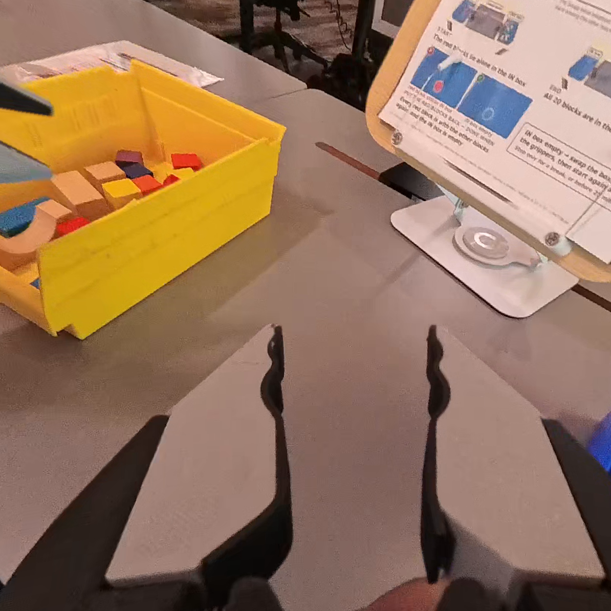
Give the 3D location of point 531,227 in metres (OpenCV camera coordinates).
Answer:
(0.204, -0.065, 0.359)

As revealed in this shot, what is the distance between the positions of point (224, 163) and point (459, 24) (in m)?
0.26

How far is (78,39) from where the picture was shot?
2.871ft

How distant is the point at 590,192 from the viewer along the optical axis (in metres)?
0.34

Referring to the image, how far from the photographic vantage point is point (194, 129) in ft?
1.80

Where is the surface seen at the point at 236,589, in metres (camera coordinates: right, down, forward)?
(-0.010, 0.041, 0.055)

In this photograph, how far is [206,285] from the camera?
17.39 inches

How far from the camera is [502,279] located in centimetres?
49.2

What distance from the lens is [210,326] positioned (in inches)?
15.83

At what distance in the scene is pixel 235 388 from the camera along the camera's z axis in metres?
0.10

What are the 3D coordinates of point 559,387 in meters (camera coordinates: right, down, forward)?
(0.257, 0.085, 0.379)

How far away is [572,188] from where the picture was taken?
353 millimetres

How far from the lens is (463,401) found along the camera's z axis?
0.09 meters

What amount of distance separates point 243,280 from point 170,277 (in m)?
0.07
